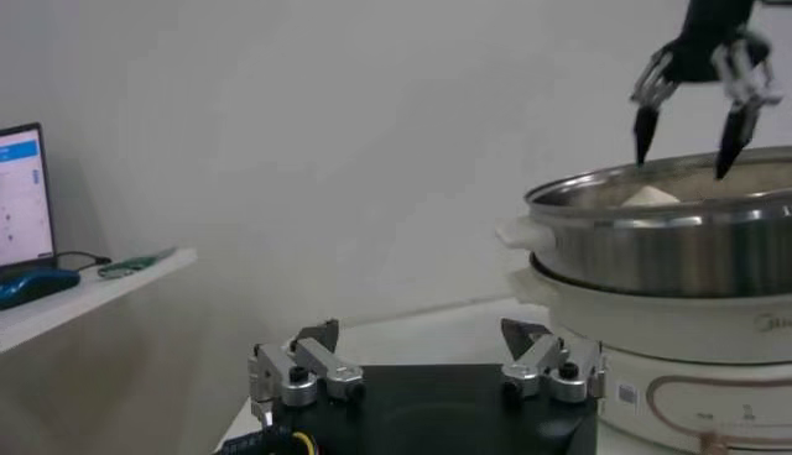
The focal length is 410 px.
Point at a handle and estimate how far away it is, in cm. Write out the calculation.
Location: (524, 234)
Endpoints: (496, 234), (553, 234)
Apparent size = 553 - 496 = 57 px
Real size ≈ 5.7 cm
Depth = focal length * real size / apparent size = 410 * 5.7 / 57 = 41.0 cm
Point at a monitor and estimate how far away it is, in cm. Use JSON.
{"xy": [26, 215], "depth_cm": 66.3}
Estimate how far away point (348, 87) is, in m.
0.690
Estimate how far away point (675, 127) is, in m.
0.684
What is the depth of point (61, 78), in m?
0.701
